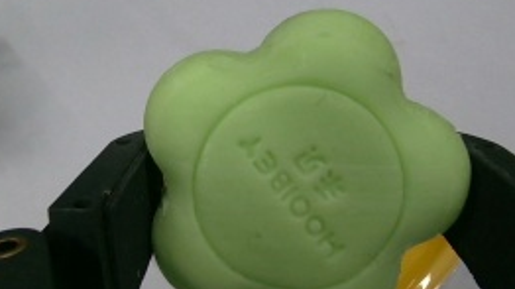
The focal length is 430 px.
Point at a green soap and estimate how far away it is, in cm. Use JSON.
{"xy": [313, 168], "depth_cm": 7.3}
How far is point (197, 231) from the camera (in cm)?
7.7
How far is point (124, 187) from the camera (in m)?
0.073
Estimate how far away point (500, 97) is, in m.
0.248
